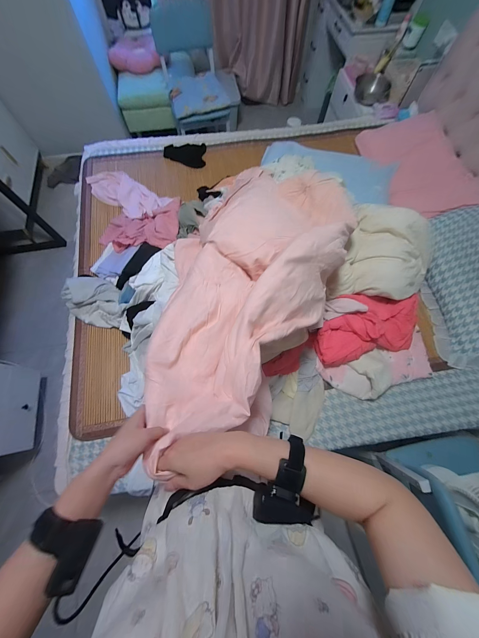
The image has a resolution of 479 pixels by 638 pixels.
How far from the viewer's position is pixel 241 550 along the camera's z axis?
235 mm

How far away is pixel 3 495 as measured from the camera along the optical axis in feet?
4.345

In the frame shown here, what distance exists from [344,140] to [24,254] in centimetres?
230.7

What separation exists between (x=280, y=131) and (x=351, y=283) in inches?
46.03

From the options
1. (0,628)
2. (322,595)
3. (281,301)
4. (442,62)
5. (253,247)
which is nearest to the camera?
(322,595)

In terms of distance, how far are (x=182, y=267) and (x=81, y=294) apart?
0.469 meters

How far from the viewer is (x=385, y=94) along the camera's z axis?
1565mm

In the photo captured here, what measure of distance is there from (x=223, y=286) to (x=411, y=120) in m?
1.791

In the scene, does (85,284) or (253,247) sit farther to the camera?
(85,284)

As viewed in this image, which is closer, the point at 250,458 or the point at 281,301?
the point at 250,458

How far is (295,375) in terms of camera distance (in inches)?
37.28

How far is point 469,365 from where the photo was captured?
98.9 centimetres

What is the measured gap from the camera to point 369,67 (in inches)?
62.46

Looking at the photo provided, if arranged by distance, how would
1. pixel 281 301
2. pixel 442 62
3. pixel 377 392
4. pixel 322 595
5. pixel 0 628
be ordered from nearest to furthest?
pixel 322 595, pixel 0 628, pixel 281 301, pixel 377 392, pixel 442 62

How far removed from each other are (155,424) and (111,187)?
4.338 ft

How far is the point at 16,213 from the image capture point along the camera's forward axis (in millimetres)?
1543

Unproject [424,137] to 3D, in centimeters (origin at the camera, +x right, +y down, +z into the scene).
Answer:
(110.0, -107.9, 140.0)

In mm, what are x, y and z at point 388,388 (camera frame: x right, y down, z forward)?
(590, 275, 933)

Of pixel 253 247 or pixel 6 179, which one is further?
pixel 6 179

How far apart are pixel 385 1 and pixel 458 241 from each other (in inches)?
67.11

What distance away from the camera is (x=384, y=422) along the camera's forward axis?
36.03 inches

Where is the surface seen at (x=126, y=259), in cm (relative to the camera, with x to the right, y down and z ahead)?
(-49.1, -25.8, 102.9)

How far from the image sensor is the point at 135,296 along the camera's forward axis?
3.111 ft
